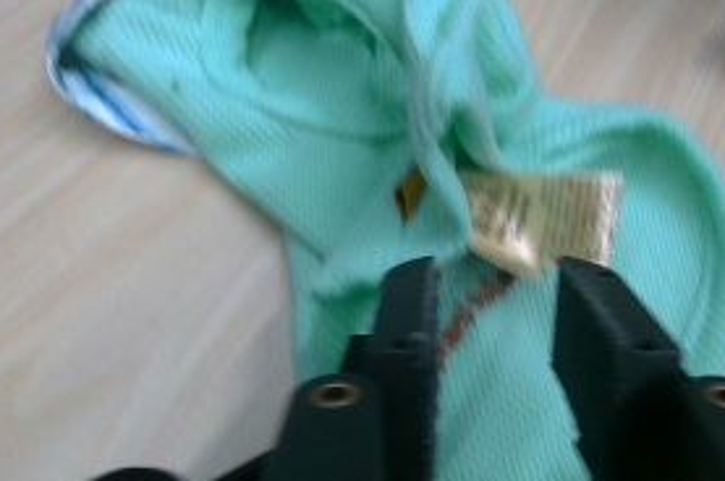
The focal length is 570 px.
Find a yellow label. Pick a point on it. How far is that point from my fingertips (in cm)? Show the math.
Where the fingertips would meet: pixel (496, 307), depth: about 11.4 cm
Yellow label: pixel (540, 218), depth: about 14.5 cm
Forward = object depth - fingertip depth = 14.5 - 11.4 = 3.1 cm
Right of the fingertips: about 1.4 cm
Down from the fingertips: about -2.1 cm
Distance = sqrt(forward^2 + right^2 + down^2) = sqrt(3.1^2 + 1.4^2 + (-2.1)^2) = 4.0 cm
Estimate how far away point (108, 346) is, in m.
0.142
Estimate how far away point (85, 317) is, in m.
0.144
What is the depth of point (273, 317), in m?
0.150
